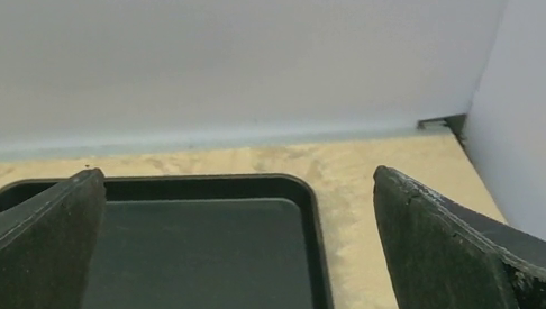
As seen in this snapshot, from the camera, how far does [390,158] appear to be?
0.578m

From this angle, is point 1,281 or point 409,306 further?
point 409,306

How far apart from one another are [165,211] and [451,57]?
1.223ft

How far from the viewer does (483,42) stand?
570 millimetres

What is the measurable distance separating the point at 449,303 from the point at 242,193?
43.1 cm

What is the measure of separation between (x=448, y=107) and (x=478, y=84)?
4.4 cm

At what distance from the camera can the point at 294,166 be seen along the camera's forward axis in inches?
22.24

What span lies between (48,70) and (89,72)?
4.5 cm

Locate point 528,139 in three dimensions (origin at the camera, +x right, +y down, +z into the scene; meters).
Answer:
(0.262, -0.016, 0.517)

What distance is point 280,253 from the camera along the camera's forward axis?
476 millimetres

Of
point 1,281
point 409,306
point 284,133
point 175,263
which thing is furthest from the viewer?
point 284,133

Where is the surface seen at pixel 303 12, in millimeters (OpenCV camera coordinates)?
(33, -154, 524)

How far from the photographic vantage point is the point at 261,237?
0.489m

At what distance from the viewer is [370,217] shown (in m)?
0.512

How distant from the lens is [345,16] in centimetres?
53.2

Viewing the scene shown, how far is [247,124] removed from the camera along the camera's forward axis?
24.11 inches

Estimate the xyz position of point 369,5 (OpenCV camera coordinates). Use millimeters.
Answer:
(104, -162, 525)

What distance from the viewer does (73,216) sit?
0.121m

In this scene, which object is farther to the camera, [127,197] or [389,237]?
[127,197]

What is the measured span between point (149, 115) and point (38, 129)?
14.1 cm

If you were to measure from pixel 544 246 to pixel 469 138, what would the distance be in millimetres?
587

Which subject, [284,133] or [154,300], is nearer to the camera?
[154,300]

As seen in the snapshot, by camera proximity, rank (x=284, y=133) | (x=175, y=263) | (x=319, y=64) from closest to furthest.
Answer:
(x=175, y=263) < (x=319, y=64) < (x=284, y=133)
